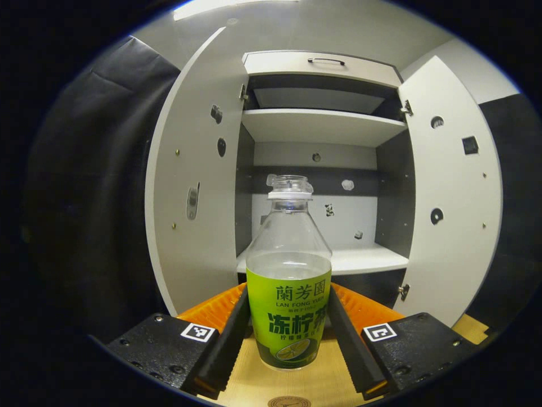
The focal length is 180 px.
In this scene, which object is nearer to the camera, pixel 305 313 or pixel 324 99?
pixel 305 313

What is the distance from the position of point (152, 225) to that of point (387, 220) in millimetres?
619

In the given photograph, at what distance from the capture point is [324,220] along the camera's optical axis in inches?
24.95

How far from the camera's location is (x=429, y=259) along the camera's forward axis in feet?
0.840

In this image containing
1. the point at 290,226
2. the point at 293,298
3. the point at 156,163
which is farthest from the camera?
the point at 156,163

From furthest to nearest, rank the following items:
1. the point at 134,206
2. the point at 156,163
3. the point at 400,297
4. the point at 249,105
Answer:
1. the point at 134,206
2. the point at 249,105
3. the point at 400,297
4. the point at 156,163

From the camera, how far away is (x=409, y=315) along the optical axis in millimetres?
260

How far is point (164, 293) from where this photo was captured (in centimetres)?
15.9

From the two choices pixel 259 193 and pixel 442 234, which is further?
pixel 259 193

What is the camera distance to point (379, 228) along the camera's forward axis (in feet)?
1.863

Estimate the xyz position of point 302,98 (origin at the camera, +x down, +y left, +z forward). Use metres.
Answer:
(-0.427, -0.100, 0.535)

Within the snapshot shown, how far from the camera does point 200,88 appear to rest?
20.0cm

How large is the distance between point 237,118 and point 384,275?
0.650 meters

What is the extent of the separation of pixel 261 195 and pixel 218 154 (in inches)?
14.25

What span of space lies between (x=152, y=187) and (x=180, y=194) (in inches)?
1.93

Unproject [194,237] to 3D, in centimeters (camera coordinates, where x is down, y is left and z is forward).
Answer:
(5.3, 10.8, 23.4)

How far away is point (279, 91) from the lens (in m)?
0.494

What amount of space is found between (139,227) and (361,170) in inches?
34.81

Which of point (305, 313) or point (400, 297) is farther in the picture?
point (400, 297)

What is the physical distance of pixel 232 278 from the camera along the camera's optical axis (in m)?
0.380

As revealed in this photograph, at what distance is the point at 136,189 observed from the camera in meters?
0.548

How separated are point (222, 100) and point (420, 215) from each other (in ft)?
1.668

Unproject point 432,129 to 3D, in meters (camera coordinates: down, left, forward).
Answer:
(-0.193, -0.350, 0.243)
